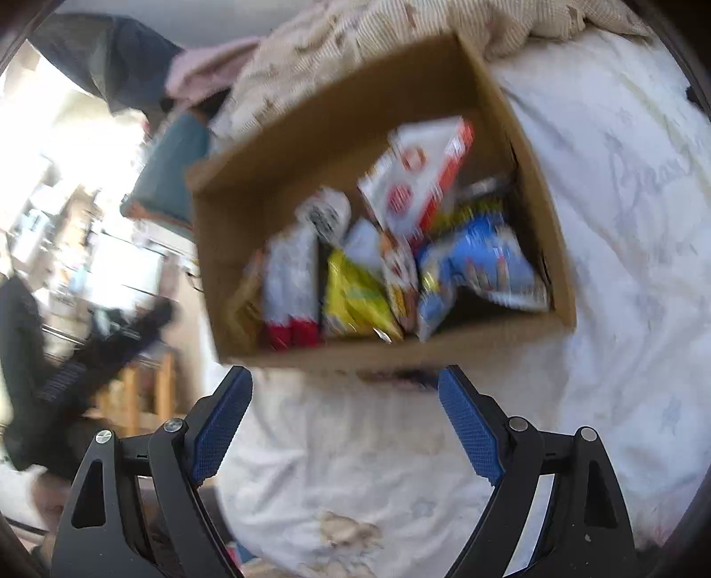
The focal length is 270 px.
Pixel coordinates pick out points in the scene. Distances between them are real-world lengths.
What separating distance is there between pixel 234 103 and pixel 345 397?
2.379ft

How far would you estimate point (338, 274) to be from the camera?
0.20 meters

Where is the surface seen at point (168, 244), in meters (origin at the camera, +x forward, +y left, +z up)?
(0.886, 0.680, 0.198)

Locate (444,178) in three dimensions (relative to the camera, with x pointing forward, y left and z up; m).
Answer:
(0.141, -0.058, 0.067)

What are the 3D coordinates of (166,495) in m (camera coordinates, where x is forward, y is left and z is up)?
(0.041, 0.042, -0.047)

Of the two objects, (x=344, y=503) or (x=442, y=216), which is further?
(x=344, y=503)

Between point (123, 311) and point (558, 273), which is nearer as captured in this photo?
point (558, 273)

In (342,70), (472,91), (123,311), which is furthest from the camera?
(123,311)

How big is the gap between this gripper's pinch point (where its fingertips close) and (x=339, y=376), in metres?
0.13

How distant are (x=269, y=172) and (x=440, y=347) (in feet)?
0.74

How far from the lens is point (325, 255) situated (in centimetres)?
22.6

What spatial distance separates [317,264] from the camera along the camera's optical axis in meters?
0.23

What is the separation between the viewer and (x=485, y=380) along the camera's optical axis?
0.584ft

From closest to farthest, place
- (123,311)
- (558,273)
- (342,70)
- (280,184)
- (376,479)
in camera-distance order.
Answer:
(558,273), (376,479), (280,184), (342,70), (123,311)

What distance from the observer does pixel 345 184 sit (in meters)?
0.26

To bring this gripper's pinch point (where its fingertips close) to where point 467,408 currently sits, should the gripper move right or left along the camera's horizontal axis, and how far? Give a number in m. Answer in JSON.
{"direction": "right", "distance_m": 0.041}

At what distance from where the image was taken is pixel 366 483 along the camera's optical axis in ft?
0.67

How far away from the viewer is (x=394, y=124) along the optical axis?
20.5cm

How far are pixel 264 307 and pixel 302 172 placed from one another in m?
0.15

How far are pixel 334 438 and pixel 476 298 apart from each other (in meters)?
0.18

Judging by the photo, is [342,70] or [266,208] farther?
[342,70]

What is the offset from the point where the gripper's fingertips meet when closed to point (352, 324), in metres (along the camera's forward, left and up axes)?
(0.072, -0.005, 0.016)

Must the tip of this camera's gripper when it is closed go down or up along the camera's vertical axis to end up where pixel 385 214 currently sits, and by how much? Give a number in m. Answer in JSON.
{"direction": "up", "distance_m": 0.091}

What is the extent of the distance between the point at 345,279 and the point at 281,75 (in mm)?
567

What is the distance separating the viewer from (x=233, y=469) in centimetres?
30.2

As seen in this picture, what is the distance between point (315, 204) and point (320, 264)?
58mm

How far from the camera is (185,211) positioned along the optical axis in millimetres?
536
